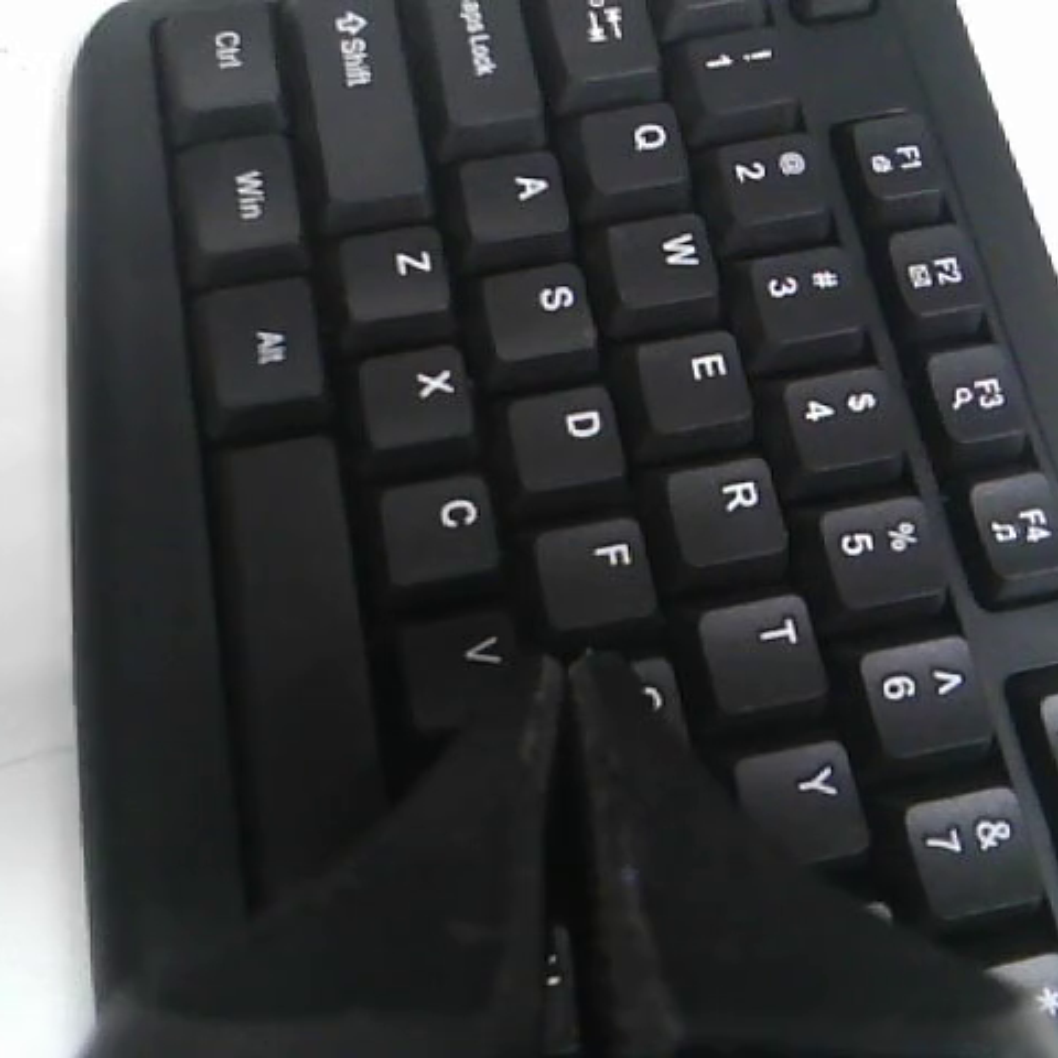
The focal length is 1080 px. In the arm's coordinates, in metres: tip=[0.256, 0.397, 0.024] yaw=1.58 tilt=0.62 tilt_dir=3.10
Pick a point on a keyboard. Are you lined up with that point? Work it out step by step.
Keyboard: at (514, 329)
Going straight down, the gripper lands at: (554, 790)
Error right in the image ≈ -0.006 m
Error up in the image ≈ 0.062 m
Image right, in the arm's axes = (cos(yaw), sin(yaw)) = (cos(1.58), sin(1.58)) = (-0.009, 1.000)
Image up, in the arm's axes = (-sin(yaw), cos(yaw)) = (-1.000, -0.009)
Move = error right * image right + error up * image up = -0.006 * (-0.009, 1.000) + 0.062 * (-1.000, -0.009) = (-0.062, -0.007) m
Goal = tip + move = (0.256, 0.397) + (-0.062, -0.007) = (0.194, 0.390) m
Distance to move = sqrt((-0.062)^2 + (-0.007)^2) = 0.062 m
Lined up (within 0.02 m)? 0.062 >= 0.02, so no
